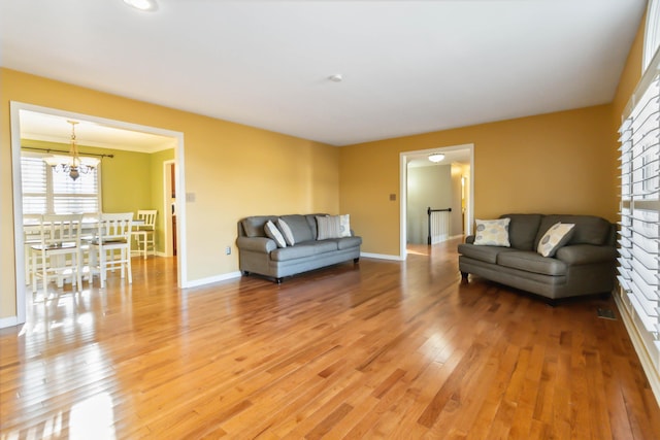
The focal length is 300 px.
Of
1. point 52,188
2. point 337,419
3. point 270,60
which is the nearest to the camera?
point 337,419

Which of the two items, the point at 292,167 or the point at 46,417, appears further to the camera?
the point at 292,167

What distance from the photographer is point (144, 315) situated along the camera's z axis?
121 inches

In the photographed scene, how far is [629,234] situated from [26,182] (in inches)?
335

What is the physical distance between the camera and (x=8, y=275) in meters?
2.89

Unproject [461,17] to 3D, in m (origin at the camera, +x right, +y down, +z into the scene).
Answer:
(0.93, -1.44, 2.14)

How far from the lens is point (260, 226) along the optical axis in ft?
16.0

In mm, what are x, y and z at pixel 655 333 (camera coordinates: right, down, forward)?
(1859, 648, 1730)

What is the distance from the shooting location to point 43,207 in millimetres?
5613

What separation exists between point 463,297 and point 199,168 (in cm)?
389

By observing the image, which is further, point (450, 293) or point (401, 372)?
point (450, 293)

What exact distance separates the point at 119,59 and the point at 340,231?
13.0ft

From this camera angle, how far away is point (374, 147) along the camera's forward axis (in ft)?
20.8

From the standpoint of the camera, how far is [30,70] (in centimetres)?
289

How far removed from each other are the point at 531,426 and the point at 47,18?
153 inches

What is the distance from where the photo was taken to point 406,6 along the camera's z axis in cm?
203

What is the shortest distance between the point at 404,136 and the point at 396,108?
1.80m

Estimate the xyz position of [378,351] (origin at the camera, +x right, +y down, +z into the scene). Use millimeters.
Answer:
(366, 987, 2266)

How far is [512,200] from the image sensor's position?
4750 millimetres

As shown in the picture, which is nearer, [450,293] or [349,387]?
[349,387]

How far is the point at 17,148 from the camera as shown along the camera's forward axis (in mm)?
2904

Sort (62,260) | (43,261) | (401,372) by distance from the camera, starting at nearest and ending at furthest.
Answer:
1. (401,372)
2. (43,261)
3. (62,260)

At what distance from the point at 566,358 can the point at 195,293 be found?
151 inches
